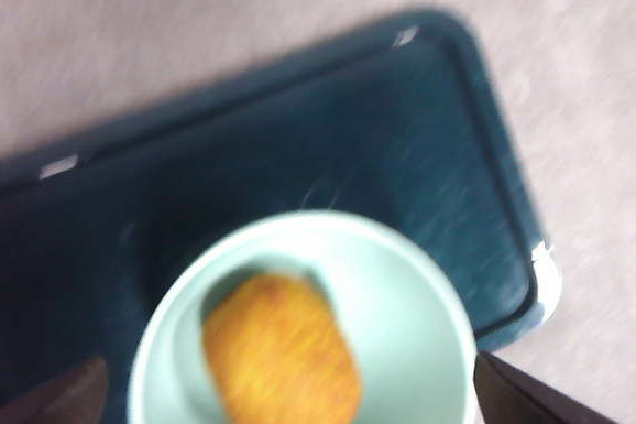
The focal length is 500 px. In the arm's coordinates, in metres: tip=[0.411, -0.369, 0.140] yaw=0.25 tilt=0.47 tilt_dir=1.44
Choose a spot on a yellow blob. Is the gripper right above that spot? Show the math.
Yellow blob: at (277, 355)
Going straight down, the gripper lands at: (265, 341)
Error right in the image ≈ 0.004 m
Error up in the image ≈ -0.005 m
Image right, in the arm's axes = (cos(yaw), sin(yaw)) = (cos(0.25), sin(0.25)) = (0.969, 0.247)
Image up, in the arm's axes = (-sin(yaw), cos(yaw)) = (-0.247, 0.969)
Move = error right * image right + error up * image up = 0.004 * (0.969, 0.247) + (-0.005) * (-0.247, 0.969) = (0.005, -0.004) m
New position = tip + move = (0.411, -0.369) + (0.005, -0.004) = (0.416, -0.373) m
Distance to move = sqrt(0.005^2 + (-0.004)^2) = 0.006 m
Lined up (within 0.02 m)? 0.006 < 0.02, so yes
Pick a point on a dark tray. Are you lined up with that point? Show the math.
Dark tray: at (59, 245)
Going straight down, the gripper lands at: (265, 341)
Error right in the image ≈ -0.081 m
Error up in the image ≈ 0.037 m
Image right, in the arm's axes = (cos(yaw), sin(yaw)) = (cos(0.25), sin(0.25)) = (0.969, 0.247)
Image up, in the arm's axes = (-sin(yaw), cos(yaw)) = (-0.247, 0.969)
Move = error right * image right + error up * image up = -0.081 * (0.969, 0.247) + 0.037 * (-0.247, 0.969) = (-0.088, 0.016) m
New position = tip + move = (0.411, -0.369) + (-0.088, 0.016) = (0.323, -0.353) m
Distance to move = sqrt((-0.088)^2 + 0.016^2) = 0.089 m
Lined up (within 0.02 m)? 0.089 >= 0.02, so no
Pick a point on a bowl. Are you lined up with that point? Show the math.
Bowl: at (397, 307)
Going straight down, the gripper lands at: (265, 341)
Error right in the image ≈ 0.053 m
Error up in the image ≈ 0.011 m
Image right, in the arm's axes = (cos(yaw), sin(yaw)) = (cos(0.25), sin(0.25)) = (0.969, 0.247)
Image up, in the arm's axes = (-sin(yaw), cos(yaw)) = (-0.247, 0.969)
Move = error right * image right + error up * image up = 0.053 * (0.969, 0.247) + 0.011 * (-0.247, 0.969) = (0.049, 0.024) m
New position = tip + move = (0.411, -0.369) + (0.049, 0.024) = (0.460, -0.345) m
Distance to move = sqrt(0.049^2 + 0.024^2) = 0.055 m
Lined up (within 0.02 m)? 0.055 >= 0.02, so no
